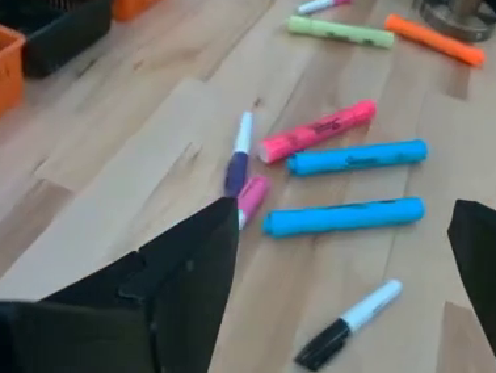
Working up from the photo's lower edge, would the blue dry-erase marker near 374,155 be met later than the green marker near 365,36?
no

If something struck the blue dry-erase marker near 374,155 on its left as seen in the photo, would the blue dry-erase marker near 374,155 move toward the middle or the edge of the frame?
the edge

